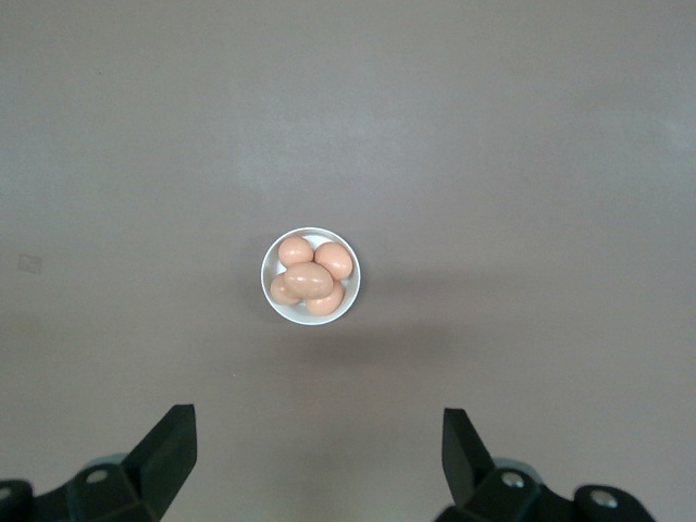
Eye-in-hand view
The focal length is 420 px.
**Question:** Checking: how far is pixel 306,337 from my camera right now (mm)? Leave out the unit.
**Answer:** 564

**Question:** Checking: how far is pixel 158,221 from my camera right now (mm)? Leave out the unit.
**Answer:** 541

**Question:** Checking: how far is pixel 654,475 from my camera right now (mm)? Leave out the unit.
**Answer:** 595

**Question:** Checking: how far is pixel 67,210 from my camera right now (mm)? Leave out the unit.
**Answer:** 538

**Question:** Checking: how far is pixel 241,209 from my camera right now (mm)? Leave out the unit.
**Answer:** 540

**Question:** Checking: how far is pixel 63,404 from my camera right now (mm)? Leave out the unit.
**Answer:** 574

